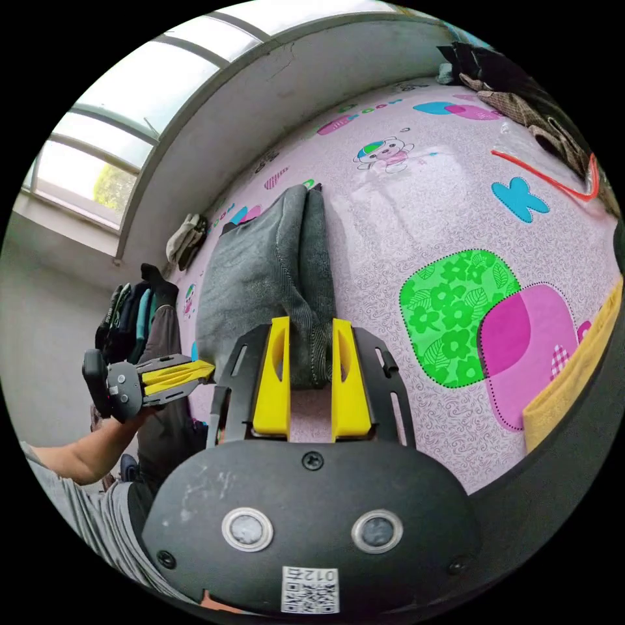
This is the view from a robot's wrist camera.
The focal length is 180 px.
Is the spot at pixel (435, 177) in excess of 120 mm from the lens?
Yes
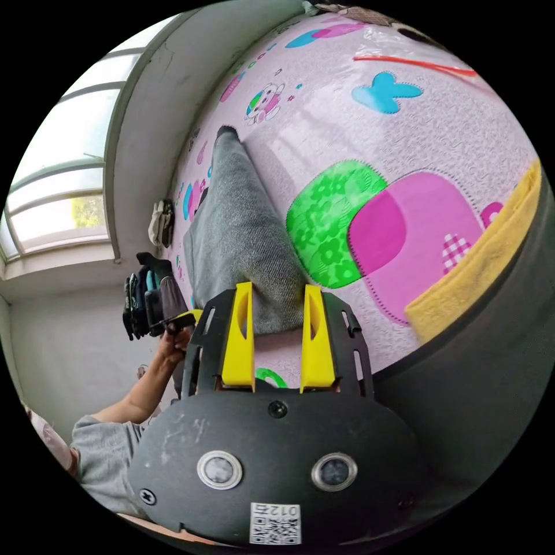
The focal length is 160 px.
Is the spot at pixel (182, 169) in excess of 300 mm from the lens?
Yes
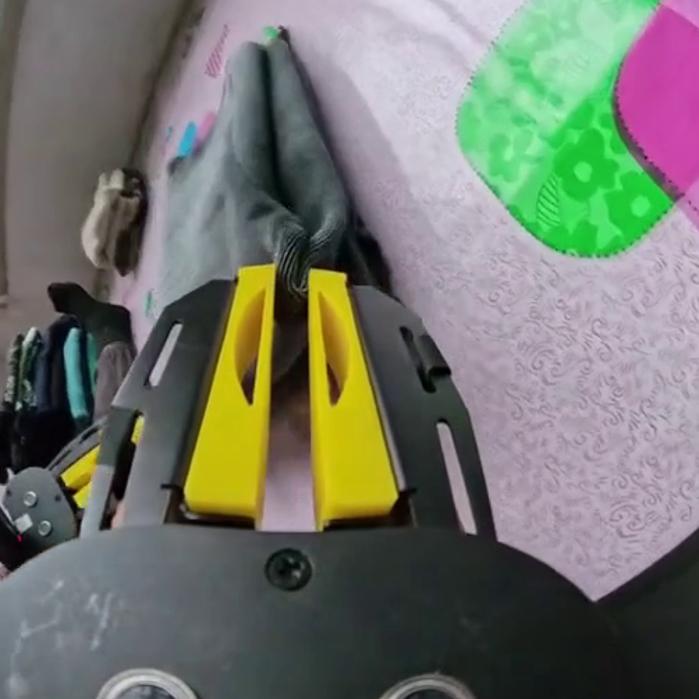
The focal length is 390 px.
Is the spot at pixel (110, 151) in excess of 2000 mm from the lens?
No
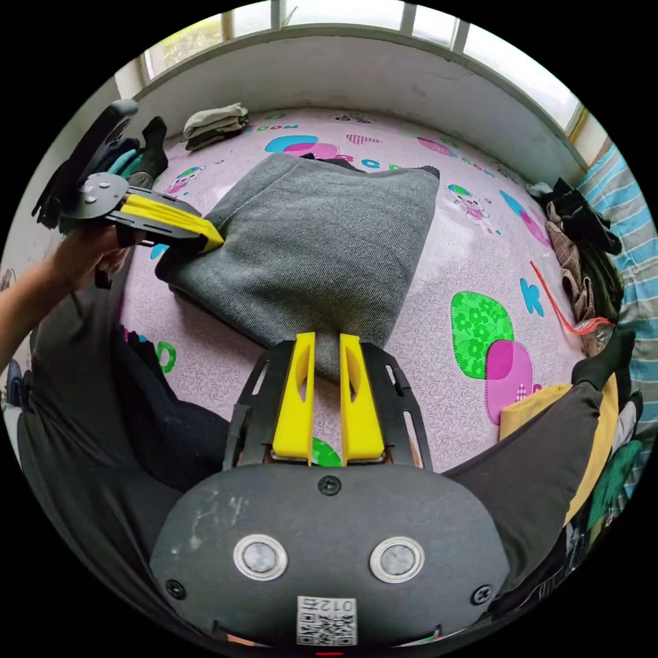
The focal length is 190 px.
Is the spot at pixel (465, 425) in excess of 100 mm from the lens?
Yes
